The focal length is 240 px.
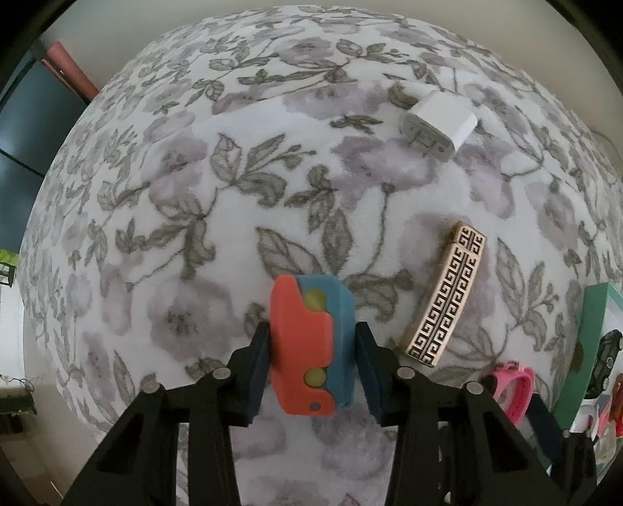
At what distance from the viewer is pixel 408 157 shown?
14.0 cm

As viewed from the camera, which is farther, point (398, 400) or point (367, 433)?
point (367, 433)

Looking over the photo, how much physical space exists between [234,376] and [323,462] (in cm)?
9.7

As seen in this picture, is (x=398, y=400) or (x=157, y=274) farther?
(x=157, y=274)

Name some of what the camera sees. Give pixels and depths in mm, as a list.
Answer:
- gold patterned bar (447, 295): 109 mm
- white charger plug (437, 127): 116 mm
- floral blanket (187, 202): 153 mm

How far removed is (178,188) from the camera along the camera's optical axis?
15.7 centimetres

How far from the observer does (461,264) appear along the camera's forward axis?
11.0 centimetres

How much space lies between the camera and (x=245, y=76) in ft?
0.583

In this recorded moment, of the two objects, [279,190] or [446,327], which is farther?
[279,190]

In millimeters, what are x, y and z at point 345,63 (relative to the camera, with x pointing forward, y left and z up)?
(166, -34, 197)

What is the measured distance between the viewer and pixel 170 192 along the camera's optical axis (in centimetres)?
15.7

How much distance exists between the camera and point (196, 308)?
13.8 centimetres

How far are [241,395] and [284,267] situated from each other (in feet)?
0.263

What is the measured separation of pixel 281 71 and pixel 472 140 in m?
0.183

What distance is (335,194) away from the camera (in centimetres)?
14.1

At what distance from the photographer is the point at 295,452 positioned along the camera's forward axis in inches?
4.53

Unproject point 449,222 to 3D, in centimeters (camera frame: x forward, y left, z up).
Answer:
(13.0, -8.7, 2.9)

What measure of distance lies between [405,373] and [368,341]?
0.026 meters
